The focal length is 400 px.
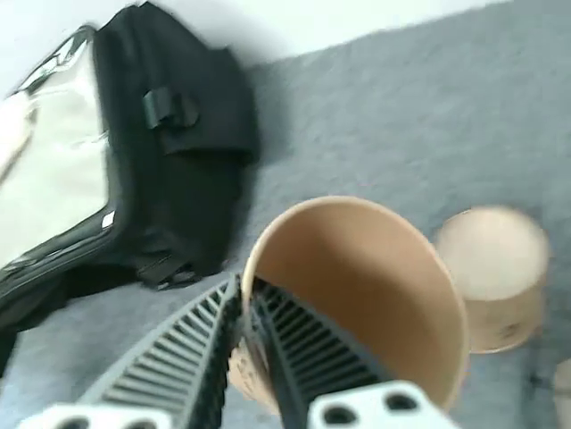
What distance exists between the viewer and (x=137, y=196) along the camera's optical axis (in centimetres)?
30.2

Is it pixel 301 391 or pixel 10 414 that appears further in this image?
pixel 10 414

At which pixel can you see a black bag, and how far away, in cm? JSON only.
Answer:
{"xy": [161, 152], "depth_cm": 32.8}

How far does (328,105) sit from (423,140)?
0.368 ft

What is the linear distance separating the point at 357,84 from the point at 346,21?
0.246 feet

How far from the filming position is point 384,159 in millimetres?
375

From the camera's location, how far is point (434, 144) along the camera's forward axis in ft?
1.187

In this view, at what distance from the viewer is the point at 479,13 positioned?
40.6cm

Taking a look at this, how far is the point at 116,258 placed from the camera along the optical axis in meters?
0.330

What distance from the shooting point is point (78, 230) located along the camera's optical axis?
0.985ft

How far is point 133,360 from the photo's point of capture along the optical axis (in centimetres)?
8.9

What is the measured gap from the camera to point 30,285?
1.041 ft

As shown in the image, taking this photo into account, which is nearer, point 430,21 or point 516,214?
point 516,214

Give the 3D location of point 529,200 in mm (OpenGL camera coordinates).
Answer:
(188, 11, -309)

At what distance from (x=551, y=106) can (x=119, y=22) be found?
38.0 centimetres

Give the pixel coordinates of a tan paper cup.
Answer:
(356,285)

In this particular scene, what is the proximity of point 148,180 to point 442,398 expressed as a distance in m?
0.260

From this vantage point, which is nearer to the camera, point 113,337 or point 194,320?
point 194,320

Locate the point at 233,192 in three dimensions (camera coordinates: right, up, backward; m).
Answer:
(-0.050, 0.023, -0.401)
